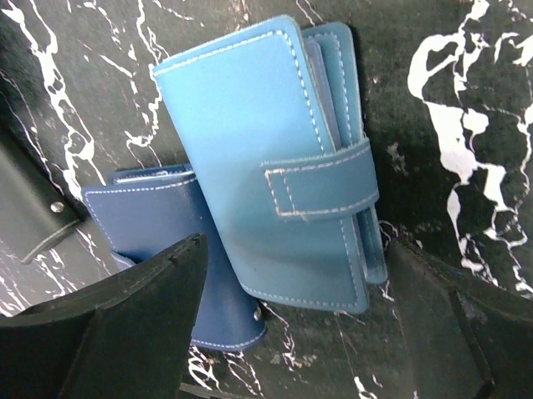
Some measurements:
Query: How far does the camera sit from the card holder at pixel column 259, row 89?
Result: 11.1 cm
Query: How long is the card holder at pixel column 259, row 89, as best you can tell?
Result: 10.3 cm
